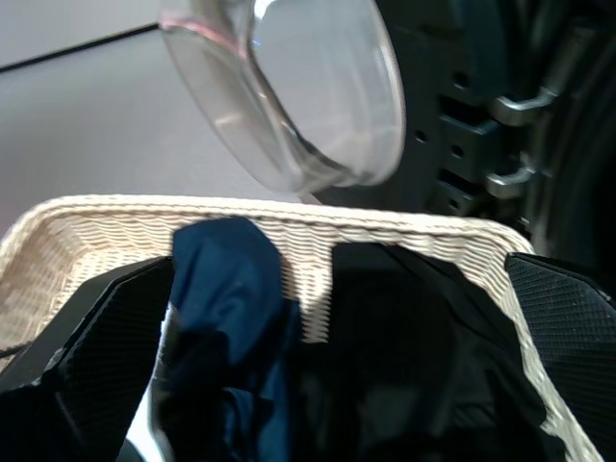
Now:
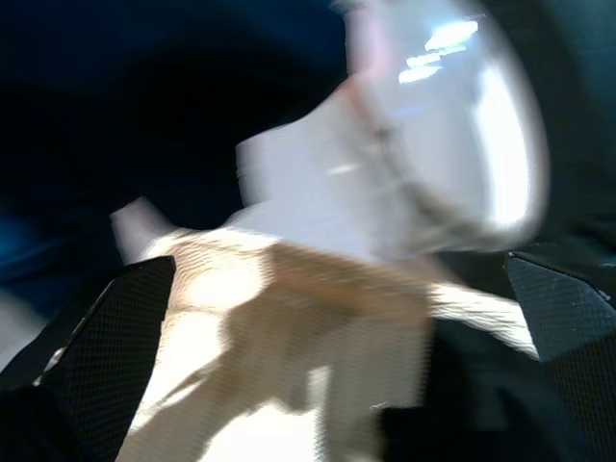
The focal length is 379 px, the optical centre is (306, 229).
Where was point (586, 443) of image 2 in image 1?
on the gripper
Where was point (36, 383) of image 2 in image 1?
on the gripper
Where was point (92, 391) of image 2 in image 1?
on the gripper
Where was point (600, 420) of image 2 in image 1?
on the gripper
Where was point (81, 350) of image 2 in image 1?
on the gripper
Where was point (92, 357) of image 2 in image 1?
on the gripper
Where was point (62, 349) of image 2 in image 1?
on the gripper
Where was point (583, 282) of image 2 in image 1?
on the gripper
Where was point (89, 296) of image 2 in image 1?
on the gripper
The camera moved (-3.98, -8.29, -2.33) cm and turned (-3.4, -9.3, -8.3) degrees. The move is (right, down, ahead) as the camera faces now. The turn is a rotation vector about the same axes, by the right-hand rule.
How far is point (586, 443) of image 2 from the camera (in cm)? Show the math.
In image 1: it moves with the camera, so can't triangulate
Estimated depth ≈ 7.5 cm
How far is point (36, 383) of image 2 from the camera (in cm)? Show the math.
In image 1: it moves with the camera, so can't triangulate
Estimated depth ≈ 5.6 cm
